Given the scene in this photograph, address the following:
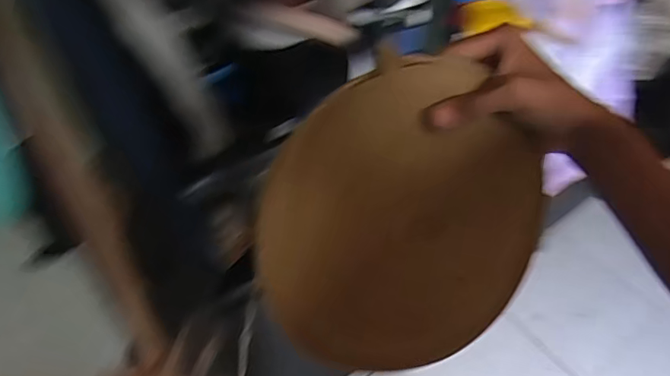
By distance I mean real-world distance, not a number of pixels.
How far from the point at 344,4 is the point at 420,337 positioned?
45.9 centimetres

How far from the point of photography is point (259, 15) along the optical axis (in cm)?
65.5

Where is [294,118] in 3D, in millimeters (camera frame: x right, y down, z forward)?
(-58, -103, 748)

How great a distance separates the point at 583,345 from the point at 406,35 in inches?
45.89

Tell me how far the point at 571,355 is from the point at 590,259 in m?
0.305

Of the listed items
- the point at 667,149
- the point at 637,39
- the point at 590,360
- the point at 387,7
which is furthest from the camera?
the point at 667,149

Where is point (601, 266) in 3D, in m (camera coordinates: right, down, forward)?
(0.836, 0.246, 1.520)

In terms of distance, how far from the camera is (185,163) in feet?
2.141

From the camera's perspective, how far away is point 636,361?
1.416 metres

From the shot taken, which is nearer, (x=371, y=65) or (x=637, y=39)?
(x=371, y=65)

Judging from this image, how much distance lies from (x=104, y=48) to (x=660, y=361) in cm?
160.6

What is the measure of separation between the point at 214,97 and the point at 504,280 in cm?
44.0

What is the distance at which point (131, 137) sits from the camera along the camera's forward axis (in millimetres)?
597

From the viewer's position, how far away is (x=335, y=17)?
0.677 metres

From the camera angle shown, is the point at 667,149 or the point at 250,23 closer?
the point at 250,23

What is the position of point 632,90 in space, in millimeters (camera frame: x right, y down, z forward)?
(731, -242, 1183)

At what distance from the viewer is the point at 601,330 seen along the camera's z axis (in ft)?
4.868

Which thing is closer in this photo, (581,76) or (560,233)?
(581,76)

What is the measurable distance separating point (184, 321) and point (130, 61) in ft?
1.311

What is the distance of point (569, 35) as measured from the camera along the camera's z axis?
37.96 inches

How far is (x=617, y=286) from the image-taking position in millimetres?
1505

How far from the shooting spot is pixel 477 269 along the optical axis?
0.385 metres

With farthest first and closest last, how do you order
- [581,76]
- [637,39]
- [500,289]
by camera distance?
[637,39]
[581,76]
[500,289]
